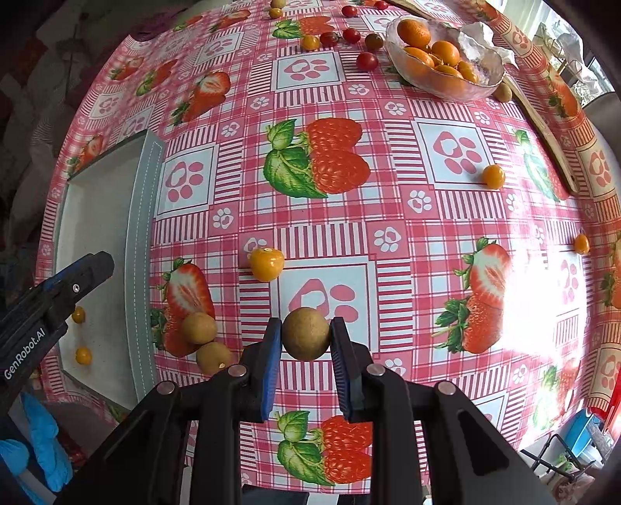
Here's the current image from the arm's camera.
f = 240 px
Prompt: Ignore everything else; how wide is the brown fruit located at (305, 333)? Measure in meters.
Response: 0.022 m

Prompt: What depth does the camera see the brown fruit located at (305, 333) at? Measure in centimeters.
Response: 10.3 cm

